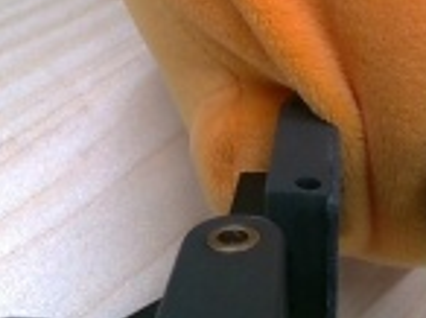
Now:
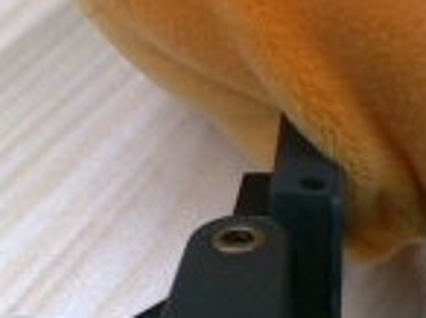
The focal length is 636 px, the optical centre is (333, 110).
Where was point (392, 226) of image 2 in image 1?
on the gripper
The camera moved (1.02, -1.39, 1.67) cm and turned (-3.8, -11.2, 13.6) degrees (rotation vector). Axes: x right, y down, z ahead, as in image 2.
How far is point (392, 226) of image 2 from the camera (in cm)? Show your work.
Same point in image 1: it moves with the camera, so can't triangulate
Estimated depth ~ 9.2 cm
